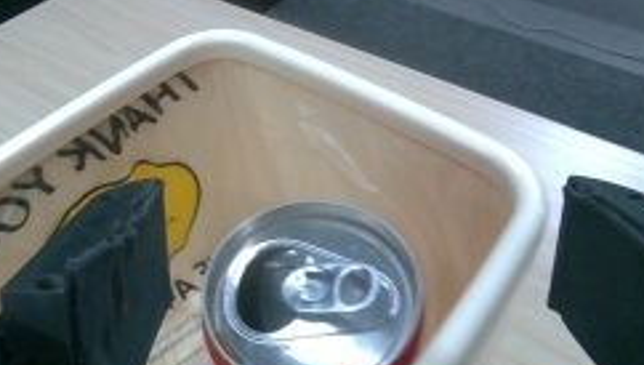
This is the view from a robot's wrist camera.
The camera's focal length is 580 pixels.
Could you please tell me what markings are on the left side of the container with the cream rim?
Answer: Black lettering and a yellow shape
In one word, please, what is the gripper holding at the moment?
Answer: Nothing
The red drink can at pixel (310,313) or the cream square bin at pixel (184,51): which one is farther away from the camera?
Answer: the cream square bin
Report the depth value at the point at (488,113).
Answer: 41.6 centimetres
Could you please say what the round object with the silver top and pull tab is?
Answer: It is an opened drink can.
